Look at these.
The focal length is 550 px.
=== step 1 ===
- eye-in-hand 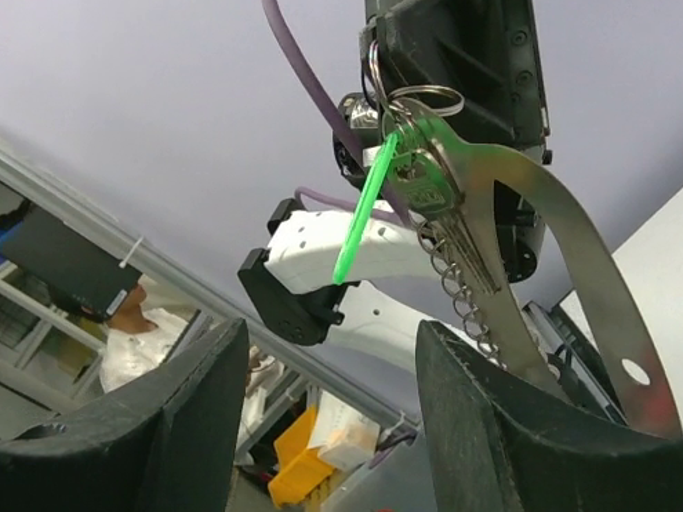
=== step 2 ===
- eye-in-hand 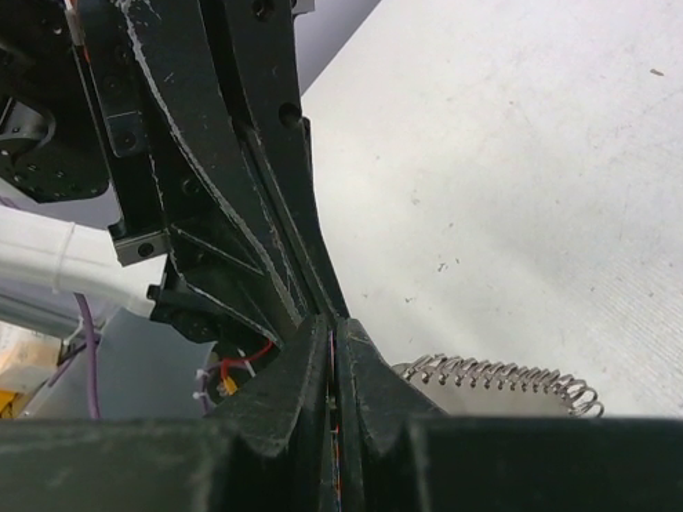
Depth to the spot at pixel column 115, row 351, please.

Its depth is about 76.9 cm.

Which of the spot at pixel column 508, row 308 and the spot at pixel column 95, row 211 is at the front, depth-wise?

The spot at pixel column 508, row 308 is closest.

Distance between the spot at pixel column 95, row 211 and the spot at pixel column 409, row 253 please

Around 46.6 cm, point to point.

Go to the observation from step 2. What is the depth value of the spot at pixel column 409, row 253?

The spot at pixel column 409, row 253 sits about 52.6 cm away.

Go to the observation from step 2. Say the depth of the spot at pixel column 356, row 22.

I'd estimate 77.0 cm.

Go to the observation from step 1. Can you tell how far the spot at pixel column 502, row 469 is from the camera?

Close to 7.2 cm.

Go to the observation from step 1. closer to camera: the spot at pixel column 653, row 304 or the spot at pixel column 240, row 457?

The spot at pixel column 653, row 304, it seems.

